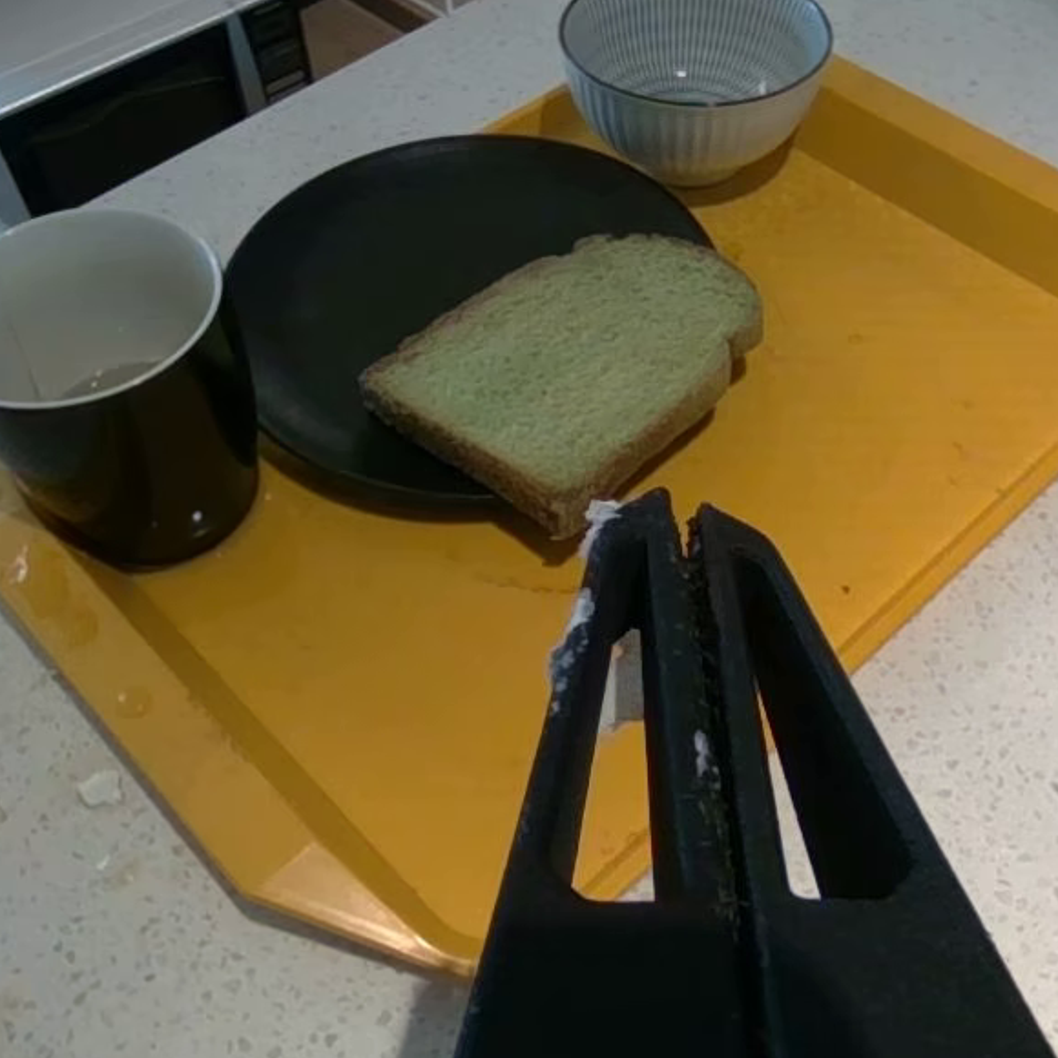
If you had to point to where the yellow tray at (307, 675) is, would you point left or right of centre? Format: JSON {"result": "left"}
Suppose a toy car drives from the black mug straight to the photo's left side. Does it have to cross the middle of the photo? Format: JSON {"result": "no"}
